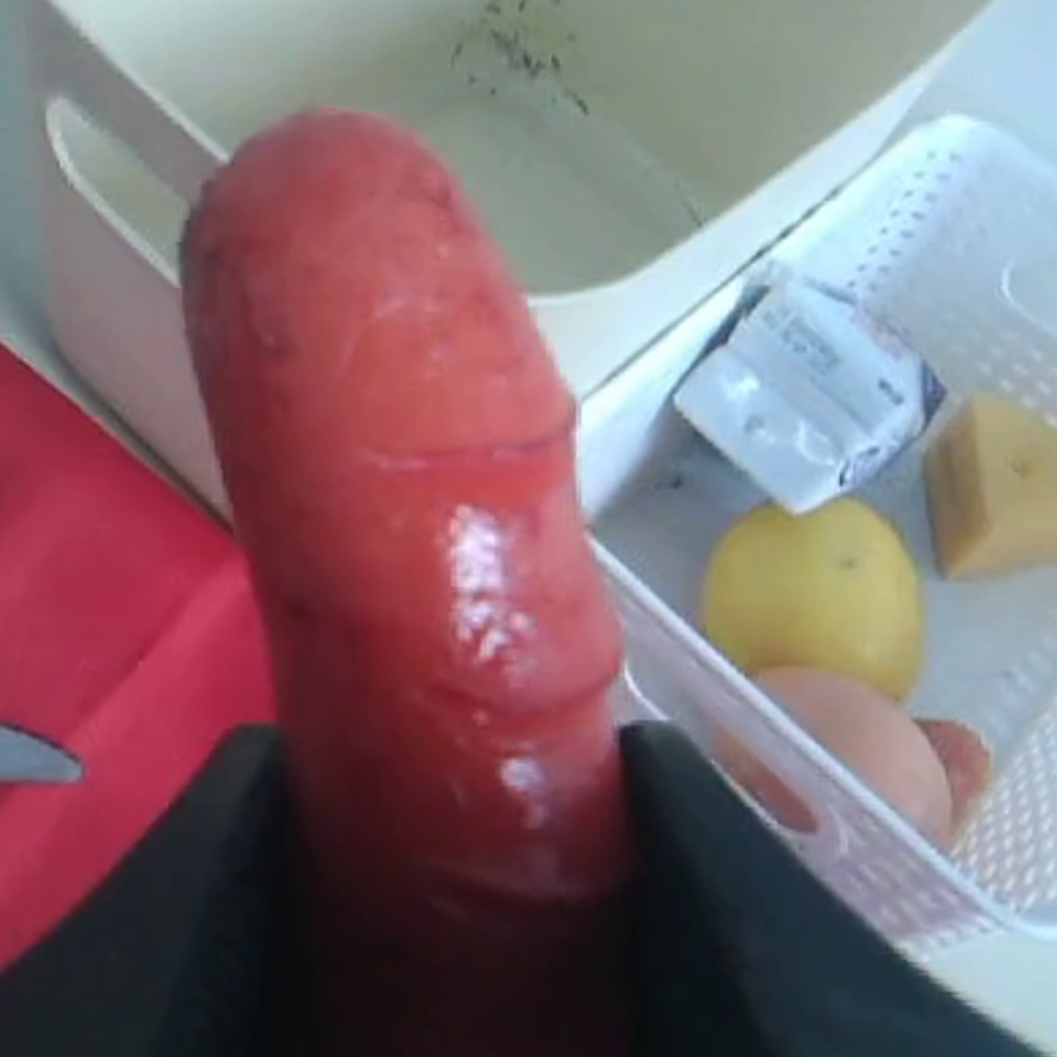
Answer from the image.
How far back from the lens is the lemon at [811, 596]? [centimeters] around 34.2 centimetres
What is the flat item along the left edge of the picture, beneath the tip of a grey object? A red cloth or mat
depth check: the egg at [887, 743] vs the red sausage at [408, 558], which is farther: the egg
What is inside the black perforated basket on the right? The perforated basket on the right is white, not black, and it holds several toy-like food items.
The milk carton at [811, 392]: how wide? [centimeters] around 5.3 centimetres
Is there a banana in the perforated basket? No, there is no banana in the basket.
